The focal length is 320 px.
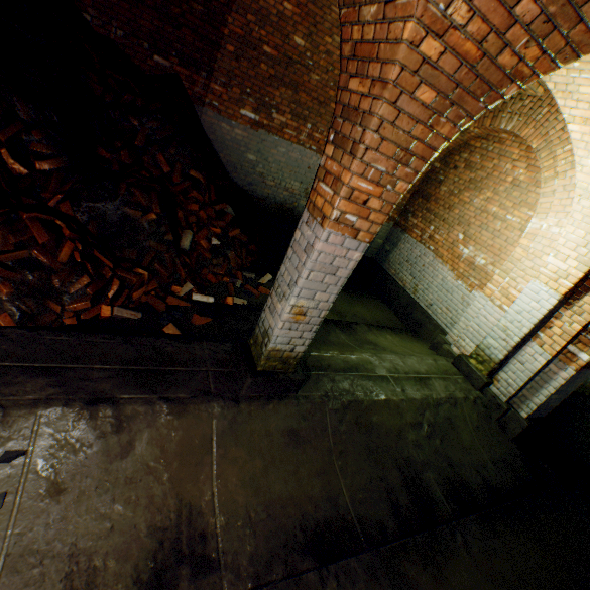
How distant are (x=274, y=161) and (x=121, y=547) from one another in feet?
22.0

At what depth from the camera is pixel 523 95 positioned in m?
5.31

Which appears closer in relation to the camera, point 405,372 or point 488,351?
point 405,372

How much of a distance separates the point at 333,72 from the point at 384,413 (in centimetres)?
603

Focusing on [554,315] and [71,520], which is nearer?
[71,520]

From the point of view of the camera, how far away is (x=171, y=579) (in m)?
2.16

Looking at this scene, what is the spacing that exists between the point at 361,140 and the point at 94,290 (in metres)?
3.10

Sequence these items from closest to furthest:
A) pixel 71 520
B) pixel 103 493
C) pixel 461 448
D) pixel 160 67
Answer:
pixel 71 520
pixel 103 493
pixel 461 448
pixel 160 67

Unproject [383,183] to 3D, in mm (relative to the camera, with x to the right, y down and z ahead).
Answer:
(659, -828, 2354)

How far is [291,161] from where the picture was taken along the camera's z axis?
7.14 m

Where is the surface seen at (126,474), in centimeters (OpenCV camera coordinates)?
(-124, 133, 245)

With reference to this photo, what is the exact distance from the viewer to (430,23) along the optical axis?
1649 mm

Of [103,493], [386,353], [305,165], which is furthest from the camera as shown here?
[305,165]

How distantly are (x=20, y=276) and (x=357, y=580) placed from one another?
3992mm

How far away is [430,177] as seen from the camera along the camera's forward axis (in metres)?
7.39

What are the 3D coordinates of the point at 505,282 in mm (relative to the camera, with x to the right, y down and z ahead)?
(3463, -199, 5175)

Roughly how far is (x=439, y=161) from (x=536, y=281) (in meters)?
3.84

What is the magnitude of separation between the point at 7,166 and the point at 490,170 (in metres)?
7.52

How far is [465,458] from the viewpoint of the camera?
4.18 m

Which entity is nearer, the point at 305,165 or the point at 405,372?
the point at 405,372

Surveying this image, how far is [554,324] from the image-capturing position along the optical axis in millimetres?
4516

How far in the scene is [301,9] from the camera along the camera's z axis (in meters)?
5.05

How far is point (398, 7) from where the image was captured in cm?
171
